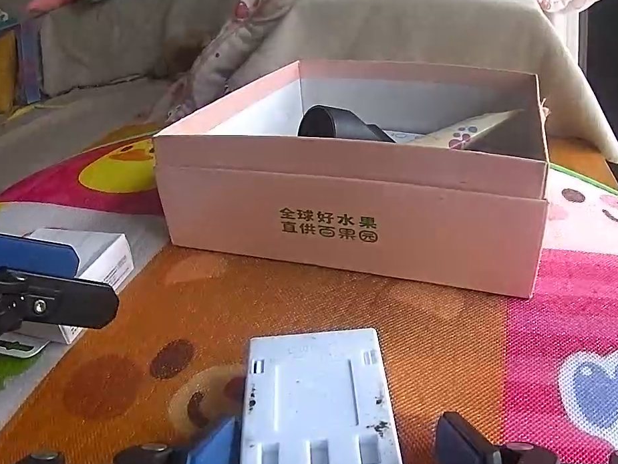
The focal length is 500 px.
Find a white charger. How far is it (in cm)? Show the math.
Pixel: (319, 455)
Opposite edges: (241, 447), (397, 435)
Span in pixels = √((397 − 241)² + (447 − 435)²) = 156 px
Real span ≈ 4.8 cm
Depth = focal length × real span / span in pixels = 500 × 4.8 / 156 = 15.4 cm
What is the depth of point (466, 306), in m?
0.22
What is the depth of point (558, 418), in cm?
16.7
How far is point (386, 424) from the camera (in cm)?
15.1
